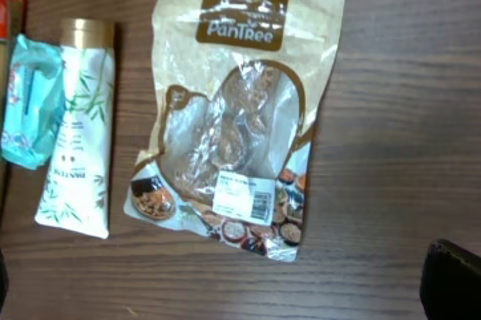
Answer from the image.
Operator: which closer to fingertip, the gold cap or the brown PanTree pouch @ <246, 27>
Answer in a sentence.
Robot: Considering the gold cap and the brown PanTree pouch, the one nearest the gripper tips turns out to be the brown PanTree pouch.
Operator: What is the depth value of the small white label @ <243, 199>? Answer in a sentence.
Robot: The range from the camera to the small white label @ <243, 199> is 35 cm.
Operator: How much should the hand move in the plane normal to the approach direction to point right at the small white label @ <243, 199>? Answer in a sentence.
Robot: The in-plane displacement from the gripper axis to the small white label @ <243, 199> amounts to 2 cm to the right and 14 cm down.
